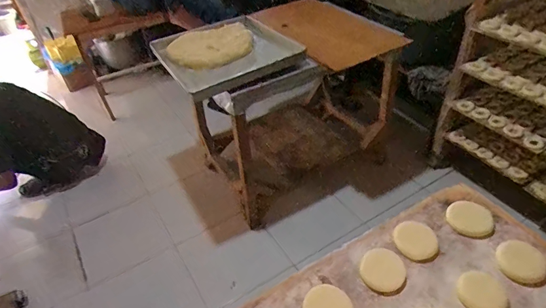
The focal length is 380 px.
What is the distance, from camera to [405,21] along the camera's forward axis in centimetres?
184.0

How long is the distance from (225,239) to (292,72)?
0.859 metres

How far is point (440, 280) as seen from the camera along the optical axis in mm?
571

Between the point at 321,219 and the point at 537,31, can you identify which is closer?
the point at 537,31

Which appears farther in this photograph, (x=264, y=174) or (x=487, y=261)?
(x=264, y=174)

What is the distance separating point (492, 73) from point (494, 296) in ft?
4.378

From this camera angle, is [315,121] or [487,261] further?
[315,121]

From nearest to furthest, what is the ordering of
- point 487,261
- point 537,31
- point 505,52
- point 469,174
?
point 487,261 → point 537,31 → point 505,52 → point 469,174

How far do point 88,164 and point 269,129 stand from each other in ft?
3.101

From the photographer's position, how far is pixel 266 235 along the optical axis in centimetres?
185.8

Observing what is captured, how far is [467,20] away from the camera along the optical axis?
1.601m

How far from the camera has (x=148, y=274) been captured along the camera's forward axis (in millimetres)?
1738

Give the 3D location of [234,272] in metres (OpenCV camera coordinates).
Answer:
(-0.187, 0.577, 1.857)

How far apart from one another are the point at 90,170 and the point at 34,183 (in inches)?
12.32

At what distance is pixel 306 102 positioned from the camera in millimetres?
2012

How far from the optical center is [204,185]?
6.252 feet

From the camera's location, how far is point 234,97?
145.9cm

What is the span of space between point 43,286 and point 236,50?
1322 millimetres

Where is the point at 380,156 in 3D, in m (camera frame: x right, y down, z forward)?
(0.575, 0.016, 2.040)

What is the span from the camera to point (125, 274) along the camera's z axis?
1705mm

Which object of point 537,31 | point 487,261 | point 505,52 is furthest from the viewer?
point 505,52

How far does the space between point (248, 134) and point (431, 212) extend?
1.268m

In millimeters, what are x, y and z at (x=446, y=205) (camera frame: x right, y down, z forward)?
(311, 92, 682)
